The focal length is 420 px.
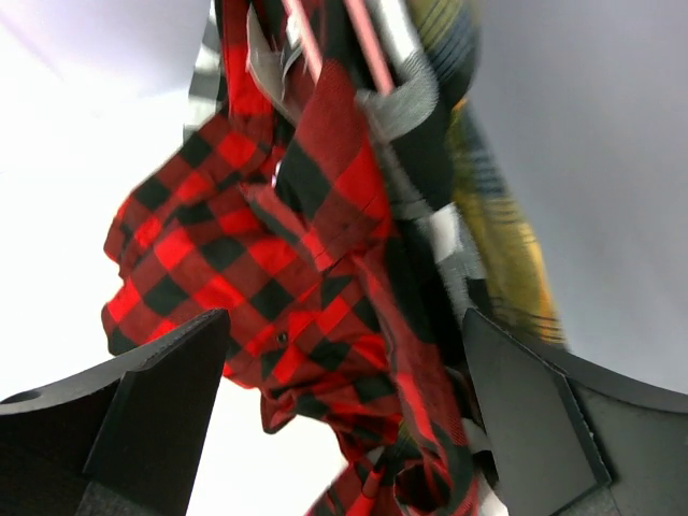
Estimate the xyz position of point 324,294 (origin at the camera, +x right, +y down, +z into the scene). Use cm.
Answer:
(-2.6, 3.4, 45.9)

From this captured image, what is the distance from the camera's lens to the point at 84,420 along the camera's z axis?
0.227 ft

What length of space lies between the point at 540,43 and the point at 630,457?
344mm

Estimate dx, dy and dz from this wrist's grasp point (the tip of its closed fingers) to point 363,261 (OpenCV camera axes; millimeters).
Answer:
(8, -20, 15)

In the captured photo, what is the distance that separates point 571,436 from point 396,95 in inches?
3.80

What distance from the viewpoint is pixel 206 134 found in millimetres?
519

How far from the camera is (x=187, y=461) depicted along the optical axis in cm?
11.2

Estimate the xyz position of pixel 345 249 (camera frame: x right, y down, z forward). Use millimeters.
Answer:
(-1, -5, 166)

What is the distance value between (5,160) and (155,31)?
0.968ft

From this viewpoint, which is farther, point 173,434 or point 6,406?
point 173,434

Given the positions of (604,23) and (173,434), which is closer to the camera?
(173,434)

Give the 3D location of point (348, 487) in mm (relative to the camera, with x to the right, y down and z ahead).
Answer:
(0, 236, 439)

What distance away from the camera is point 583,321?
1.389ft

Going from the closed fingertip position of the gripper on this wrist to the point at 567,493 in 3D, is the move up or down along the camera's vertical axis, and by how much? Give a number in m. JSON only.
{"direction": "down", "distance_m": 0.025}

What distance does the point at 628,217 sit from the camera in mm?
308

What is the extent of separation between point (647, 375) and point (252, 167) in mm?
461

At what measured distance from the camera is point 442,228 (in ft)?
0.49

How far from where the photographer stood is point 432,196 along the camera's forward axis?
0.14 metres

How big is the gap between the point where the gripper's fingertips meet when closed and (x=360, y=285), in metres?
0.30

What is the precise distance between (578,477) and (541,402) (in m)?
0.02

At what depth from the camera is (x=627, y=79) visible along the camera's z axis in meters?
0.26

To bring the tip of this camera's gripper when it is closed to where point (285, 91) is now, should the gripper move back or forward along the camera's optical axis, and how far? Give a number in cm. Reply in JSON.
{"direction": "forward", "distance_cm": 4.4}

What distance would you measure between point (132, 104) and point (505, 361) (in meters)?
0.64

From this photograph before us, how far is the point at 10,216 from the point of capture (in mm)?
563

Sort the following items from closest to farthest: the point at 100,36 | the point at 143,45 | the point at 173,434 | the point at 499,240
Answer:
1. the point at 173,434
2. the point at 499,240
3. the point at 100,36
4. the point at 143,45

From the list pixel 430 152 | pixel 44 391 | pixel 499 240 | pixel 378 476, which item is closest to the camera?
pixel 44 391

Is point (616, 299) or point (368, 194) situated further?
point (616, 299)
